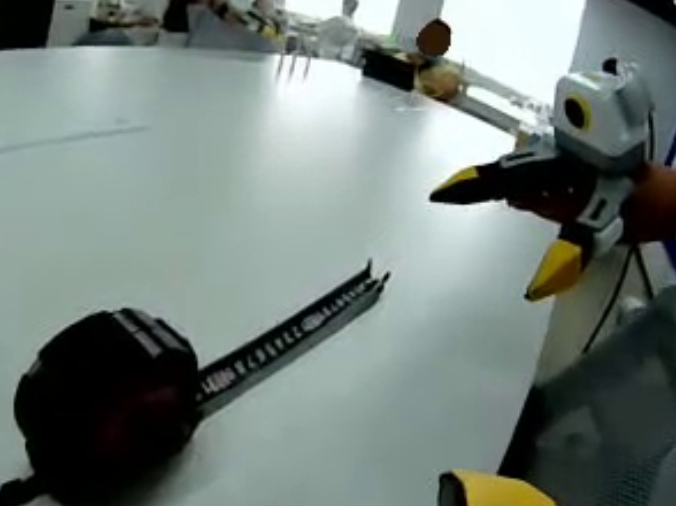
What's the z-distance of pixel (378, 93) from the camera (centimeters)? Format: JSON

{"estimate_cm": 160.3}

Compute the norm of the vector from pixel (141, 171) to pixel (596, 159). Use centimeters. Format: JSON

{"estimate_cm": 46.4}

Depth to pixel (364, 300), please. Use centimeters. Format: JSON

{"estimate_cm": 41.8}

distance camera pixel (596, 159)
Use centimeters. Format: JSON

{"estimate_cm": 33.8}

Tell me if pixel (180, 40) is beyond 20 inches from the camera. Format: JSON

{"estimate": true}

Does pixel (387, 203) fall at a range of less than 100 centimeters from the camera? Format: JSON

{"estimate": true}

